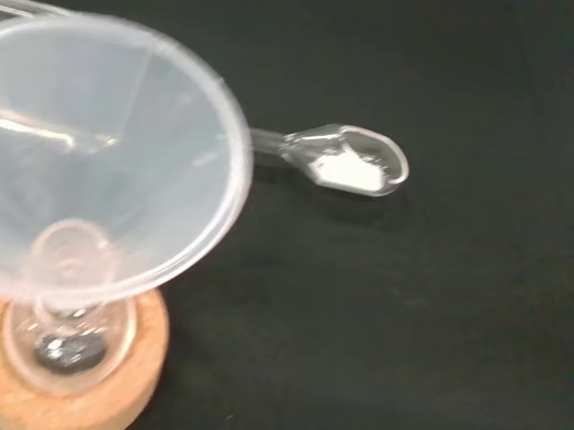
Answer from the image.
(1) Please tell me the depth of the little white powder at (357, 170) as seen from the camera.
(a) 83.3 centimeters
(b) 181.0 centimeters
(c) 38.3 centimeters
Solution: c
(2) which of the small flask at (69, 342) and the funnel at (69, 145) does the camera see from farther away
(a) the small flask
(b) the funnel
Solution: a
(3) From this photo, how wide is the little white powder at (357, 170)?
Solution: 1.9 centimeters
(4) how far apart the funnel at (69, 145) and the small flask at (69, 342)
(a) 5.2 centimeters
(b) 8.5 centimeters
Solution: b
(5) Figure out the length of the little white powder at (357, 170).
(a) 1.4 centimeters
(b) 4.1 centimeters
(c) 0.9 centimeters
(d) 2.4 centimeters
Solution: b
